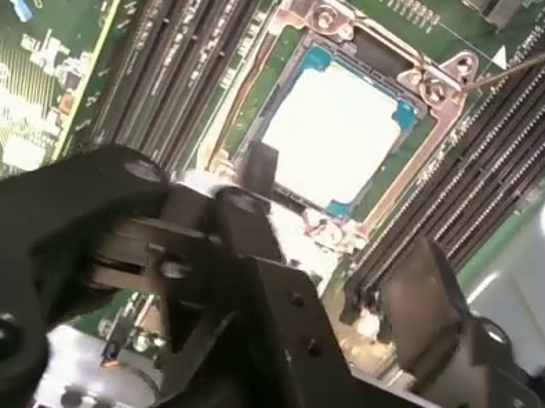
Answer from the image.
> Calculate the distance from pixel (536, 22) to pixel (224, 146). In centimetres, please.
It's about 12 cm.
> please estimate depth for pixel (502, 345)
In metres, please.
Roughly 0.11 m.
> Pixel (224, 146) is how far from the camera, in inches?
That's 8 in.
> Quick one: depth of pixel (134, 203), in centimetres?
Roughly 10 cm from the viewpoint.
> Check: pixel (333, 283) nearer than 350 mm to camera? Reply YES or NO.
YES
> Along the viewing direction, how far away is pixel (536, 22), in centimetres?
About 18 cm from the camera.
